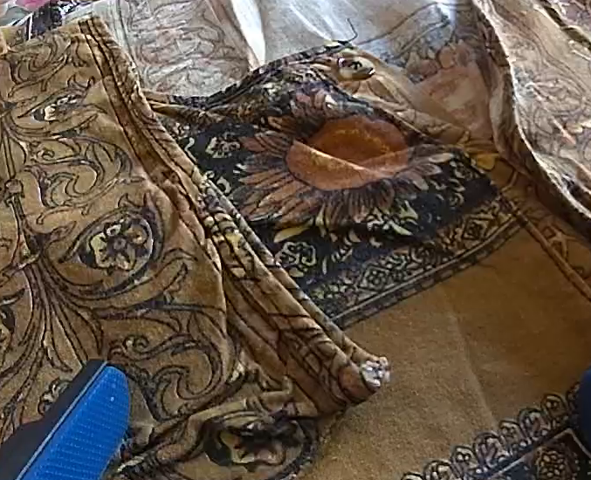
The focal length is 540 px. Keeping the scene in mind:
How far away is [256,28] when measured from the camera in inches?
7.13

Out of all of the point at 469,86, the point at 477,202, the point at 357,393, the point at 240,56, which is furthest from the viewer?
the point at 240,56

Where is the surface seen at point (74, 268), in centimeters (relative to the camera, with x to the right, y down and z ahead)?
(-5.6, 0.7, 12.7)

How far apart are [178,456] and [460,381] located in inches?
2.37

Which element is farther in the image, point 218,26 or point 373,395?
point 218,26

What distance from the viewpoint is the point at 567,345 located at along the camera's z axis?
105 millimetres

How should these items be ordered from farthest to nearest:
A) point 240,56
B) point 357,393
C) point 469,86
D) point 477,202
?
point 240,56
point 469,86
point 477,202
point 357,393

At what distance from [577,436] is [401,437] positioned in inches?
1.51

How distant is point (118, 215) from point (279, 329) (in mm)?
54

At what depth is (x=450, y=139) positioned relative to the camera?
0.14 meters

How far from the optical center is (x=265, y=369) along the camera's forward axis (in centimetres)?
11.1

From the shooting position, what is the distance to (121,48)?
0.595 feet

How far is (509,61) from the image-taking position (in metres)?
0.14

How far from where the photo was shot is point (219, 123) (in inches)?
6.07

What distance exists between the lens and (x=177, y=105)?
0.529 ft

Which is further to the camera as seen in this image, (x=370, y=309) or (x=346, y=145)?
(x=346, y=145)

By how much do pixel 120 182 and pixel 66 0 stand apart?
119 millimetres

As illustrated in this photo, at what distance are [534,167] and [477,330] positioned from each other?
44 mm

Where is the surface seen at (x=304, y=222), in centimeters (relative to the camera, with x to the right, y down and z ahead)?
(0.2, -0.4, 13.1)

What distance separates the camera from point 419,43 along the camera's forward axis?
0.17 metres

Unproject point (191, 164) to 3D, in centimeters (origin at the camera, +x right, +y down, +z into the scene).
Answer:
(-2.8, -2.0, 14.3)

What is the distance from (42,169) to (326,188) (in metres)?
0.09

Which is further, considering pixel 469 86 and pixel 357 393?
pixel 469 86
